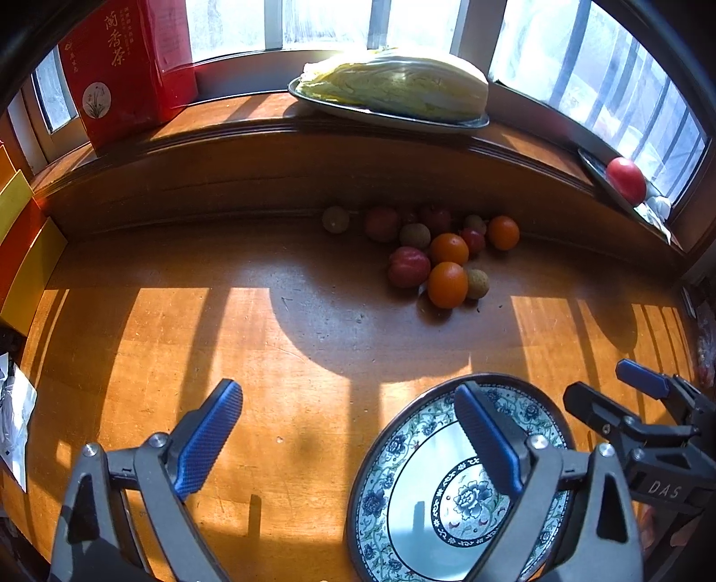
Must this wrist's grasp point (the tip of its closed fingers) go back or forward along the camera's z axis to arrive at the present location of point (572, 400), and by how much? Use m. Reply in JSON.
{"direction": "back", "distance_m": 0.023}

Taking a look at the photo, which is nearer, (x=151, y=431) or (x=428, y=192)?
(x=151, y=431)

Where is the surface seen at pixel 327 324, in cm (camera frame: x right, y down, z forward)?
(-1.4, 1.4, 19.7)

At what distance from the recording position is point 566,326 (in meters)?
0.211

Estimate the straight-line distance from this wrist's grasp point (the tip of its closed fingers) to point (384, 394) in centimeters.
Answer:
5.6

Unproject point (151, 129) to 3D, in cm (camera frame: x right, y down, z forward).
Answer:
(-19.9, -18.0, 18.3)

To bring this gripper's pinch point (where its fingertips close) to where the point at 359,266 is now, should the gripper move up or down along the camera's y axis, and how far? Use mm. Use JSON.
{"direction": "up", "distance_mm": 67}

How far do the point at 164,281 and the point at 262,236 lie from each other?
100 millimetres

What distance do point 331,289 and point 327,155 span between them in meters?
0.111

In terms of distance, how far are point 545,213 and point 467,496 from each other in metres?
0.289

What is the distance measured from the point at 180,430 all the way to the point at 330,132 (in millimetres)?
212

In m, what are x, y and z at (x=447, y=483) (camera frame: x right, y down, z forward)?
(0.064, 0.113, 0.139)

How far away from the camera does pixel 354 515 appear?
0.118 metres

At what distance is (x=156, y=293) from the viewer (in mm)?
199

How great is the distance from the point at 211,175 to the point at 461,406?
0.253 m

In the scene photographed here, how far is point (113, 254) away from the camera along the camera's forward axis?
220mm

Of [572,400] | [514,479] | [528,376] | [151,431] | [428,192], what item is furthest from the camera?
[428,192]

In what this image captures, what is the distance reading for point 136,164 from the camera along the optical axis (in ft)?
0.578

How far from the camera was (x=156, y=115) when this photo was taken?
175 mm

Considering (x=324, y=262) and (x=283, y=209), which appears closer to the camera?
(x=324, y=262)

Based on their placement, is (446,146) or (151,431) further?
(446,146)

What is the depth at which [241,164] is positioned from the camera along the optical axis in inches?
7.85

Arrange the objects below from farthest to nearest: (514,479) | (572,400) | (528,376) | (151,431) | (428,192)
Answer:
(428,192)
(528,376)
(151,431)
(572,400)
(514,479)

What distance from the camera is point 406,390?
0.176 meters

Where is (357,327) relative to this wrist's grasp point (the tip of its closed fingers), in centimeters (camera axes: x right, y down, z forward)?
(0.8, -1.9, 6.7)

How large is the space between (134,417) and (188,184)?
20.6 cm

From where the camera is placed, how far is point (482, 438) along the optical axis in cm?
8.1
